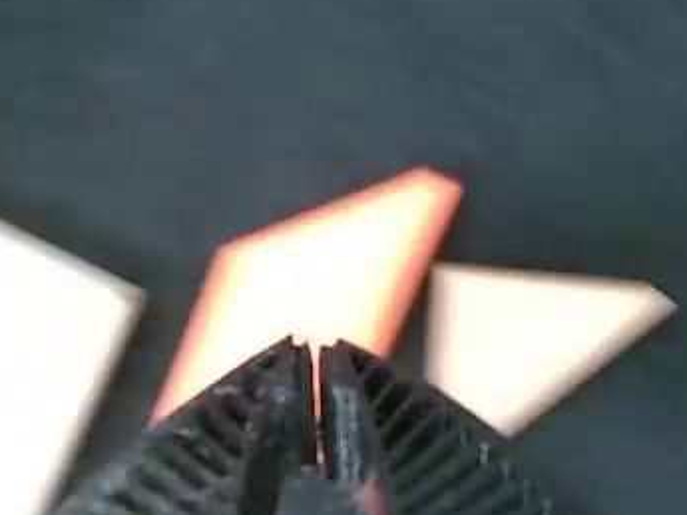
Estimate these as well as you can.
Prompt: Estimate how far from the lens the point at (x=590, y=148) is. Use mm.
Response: 146 millimeters

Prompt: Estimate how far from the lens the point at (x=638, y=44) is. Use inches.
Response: 5.6 inches

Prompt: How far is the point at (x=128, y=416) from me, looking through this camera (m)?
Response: 0.155 meters

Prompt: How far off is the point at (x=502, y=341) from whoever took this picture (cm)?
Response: 14.4 centimeters

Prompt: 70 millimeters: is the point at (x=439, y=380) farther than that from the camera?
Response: Yes

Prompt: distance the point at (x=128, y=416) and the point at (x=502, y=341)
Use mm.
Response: 64 millimeters

